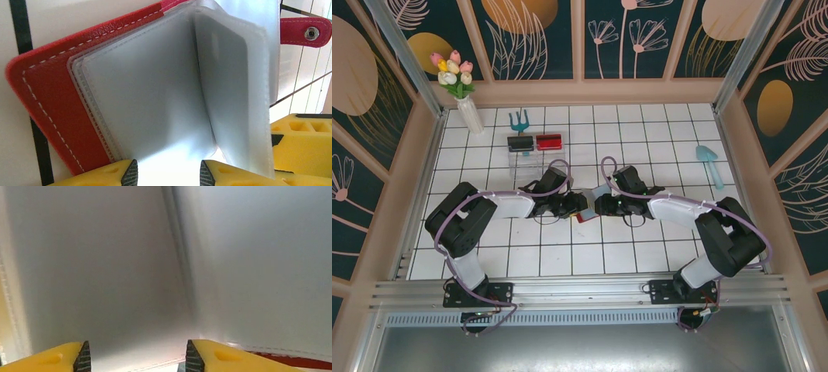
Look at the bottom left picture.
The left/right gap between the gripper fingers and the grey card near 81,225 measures 1.8 cm to the left.
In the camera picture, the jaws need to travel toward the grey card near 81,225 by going up.
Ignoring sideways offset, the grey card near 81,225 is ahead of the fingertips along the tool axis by 2.9 cm.
